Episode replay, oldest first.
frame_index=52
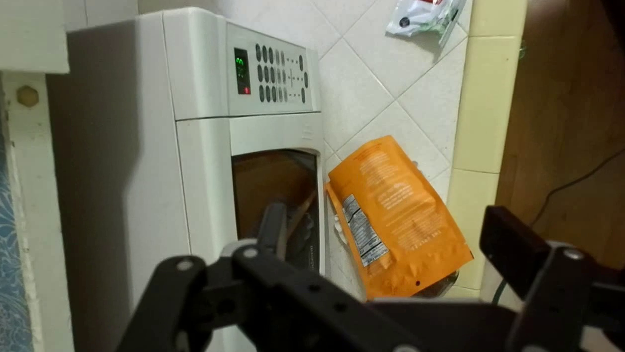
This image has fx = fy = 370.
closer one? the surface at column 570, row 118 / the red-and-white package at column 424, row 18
The red-and-white package at column 424, row 18
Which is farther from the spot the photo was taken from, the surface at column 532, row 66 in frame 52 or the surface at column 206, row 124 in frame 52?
The surface at column 532, row 66 in frame 52
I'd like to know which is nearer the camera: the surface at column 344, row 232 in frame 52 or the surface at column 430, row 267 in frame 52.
The surface at column 430, row 267 in frame 52
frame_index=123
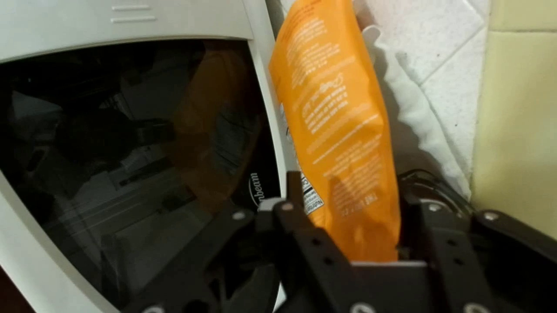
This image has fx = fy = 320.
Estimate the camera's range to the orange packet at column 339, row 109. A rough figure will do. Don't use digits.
Seven inches
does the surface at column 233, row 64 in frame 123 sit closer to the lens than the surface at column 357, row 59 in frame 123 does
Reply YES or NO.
NO
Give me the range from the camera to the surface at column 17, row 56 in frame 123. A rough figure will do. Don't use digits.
Seven inches
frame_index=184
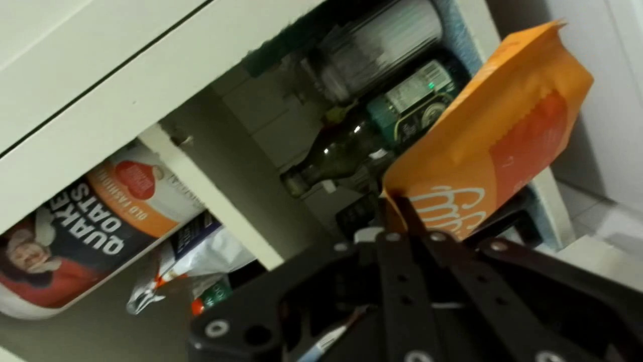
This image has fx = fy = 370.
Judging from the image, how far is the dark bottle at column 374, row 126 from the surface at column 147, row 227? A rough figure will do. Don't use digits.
Eleven inches
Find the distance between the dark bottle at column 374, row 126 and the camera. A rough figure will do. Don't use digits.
Sixteen inches
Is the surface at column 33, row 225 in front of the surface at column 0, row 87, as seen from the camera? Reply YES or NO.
NO
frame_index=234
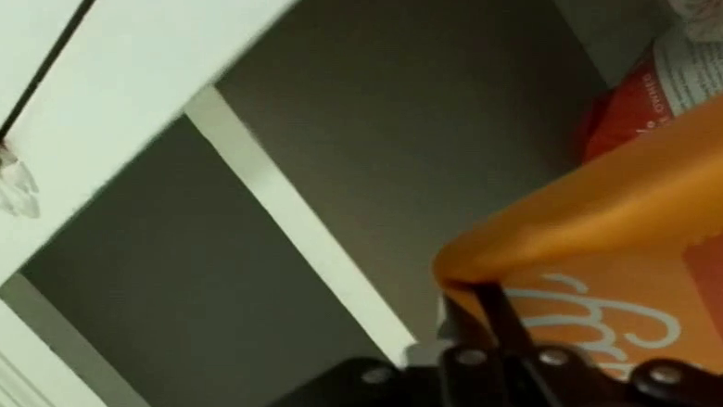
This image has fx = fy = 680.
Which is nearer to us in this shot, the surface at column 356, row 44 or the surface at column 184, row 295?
The surface at column 356, row 44
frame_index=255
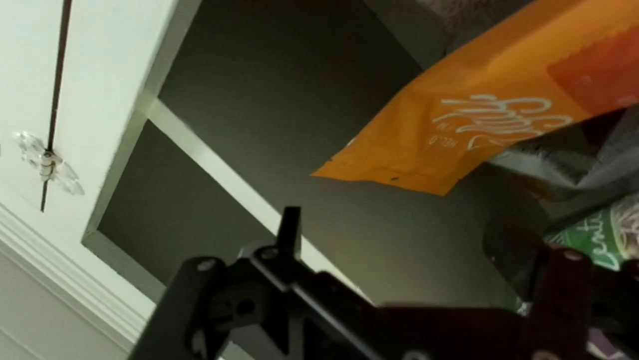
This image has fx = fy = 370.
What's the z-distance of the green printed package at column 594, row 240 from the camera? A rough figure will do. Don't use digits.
Eight inches
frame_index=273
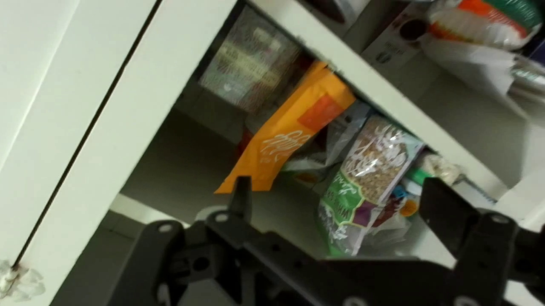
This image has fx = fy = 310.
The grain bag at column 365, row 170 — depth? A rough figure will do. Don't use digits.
Fifteen inches
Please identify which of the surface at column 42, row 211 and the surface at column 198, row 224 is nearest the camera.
The surface at column 198, row 224
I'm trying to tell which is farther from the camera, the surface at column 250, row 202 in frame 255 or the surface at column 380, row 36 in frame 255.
The surface at column 380, row 36 in frame 255
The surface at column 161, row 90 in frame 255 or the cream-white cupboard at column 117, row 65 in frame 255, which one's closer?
The cream-white cupboard at column 117, row 65 in frame 255
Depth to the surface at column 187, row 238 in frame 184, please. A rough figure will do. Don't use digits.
Eighteen inches
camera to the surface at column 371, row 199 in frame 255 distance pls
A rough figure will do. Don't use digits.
Eleven inches
